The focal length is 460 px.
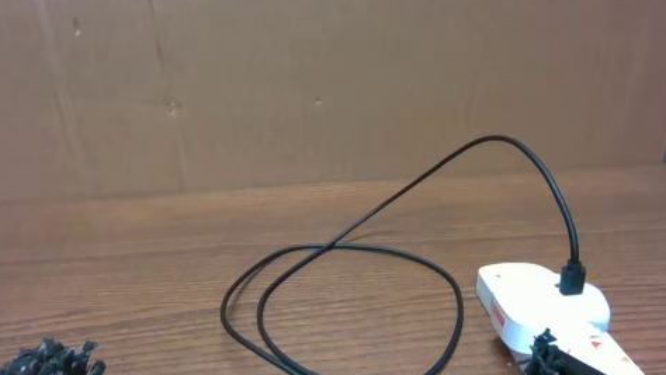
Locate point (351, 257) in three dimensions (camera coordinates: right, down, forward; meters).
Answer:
(0.018, 0.071, 0.462)

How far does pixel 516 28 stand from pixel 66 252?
596 millimetres

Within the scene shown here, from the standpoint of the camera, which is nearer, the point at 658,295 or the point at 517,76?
the point at 658,295

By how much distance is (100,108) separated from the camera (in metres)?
0.585

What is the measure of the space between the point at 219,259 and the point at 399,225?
20.2 cm

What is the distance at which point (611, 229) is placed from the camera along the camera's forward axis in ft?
1.613

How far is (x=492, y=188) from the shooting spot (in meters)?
0.598

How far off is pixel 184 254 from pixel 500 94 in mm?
443

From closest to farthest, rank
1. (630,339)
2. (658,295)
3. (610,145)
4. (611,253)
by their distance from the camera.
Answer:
(630,339), (658,295), (611,253), (610,145)

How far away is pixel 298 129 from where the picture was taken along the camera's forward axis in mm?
611

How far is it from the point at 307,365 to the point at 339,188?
31.2 cm

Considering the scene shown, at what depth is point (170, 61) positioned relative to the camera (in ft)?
1.863

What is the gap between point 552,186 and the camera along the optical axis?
0.316 meters

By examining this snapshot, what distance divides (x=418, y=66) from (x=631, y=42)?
10.50 inches

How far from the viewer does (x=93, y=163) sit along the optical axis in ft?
2.013

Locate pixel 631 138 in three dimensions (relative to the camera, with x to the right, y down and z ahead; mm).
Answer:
(406, -67, 643)

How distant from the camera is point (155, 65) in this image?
1.864ft

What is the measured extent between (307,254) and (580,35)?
437mm

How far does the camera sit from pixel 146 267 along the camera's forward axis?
460 mm

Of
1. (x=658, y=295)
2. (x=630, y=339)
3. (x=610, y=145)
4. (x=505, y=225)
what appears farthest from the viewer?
(x=610, y=145)

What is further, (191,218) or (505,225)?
(191,218)

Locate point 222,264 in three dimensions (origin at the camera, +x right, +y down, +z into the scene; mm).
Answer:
(-113, 79, 460)
